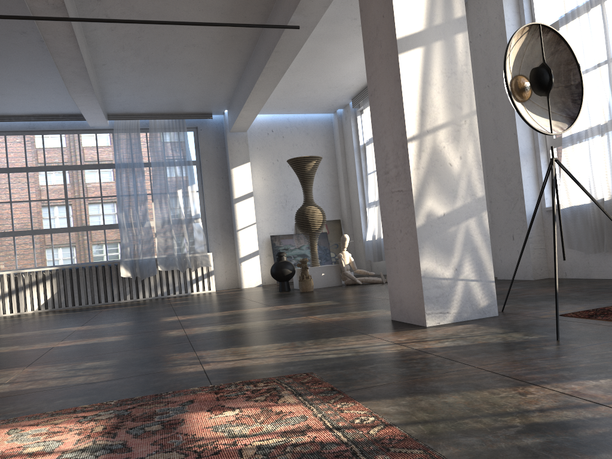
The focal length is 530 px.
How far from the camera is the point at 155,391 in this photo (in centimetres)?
252

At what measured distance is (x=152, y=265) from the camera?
1081 centimetres

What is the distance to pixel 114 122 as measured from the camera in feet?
37.0

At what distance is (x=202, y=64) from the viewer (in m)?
8.95

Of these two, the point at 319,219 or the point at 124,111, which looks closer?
the point at 319,219

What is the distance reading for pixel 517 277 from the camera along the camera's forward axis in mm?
6730

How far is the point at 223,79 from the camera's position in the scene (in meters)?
9.75

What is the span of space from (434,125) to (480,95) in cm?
378

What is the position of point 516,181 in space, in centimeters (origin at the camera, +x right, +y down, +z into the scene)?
(233, -74, 659)

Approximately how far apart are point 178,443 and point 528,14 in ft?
21.8

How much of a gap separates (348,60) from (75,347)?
694 cm

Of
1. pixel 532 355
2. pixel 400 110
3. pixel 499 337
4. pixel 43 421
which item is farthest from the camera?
pixel 400 110

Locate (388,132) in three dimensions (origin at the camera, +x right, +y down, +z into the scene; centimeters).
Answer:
(44, -81, 396)

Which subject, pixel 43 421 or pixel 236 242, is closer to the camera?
pixel 43 421

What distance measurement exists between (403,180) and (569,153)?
3052 mm

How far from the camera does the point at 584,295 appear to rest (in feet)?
14.7

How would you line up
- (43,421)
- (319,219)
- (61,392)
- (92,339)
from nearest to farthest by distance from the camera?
(43,421)
(61,392)
(92,339)
(319,219)

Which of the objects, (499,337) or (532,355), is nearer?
(532,355)

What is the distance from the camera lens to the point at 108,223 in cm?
1131

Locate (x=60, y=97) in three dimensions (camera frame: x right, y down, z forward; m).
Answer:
(-4.99, -2.67, 9.86)

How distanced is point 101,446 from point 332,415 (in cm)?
76

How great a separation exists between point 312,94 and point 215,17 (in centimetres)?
412

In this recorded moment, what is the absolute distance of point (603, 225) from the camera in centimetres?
558
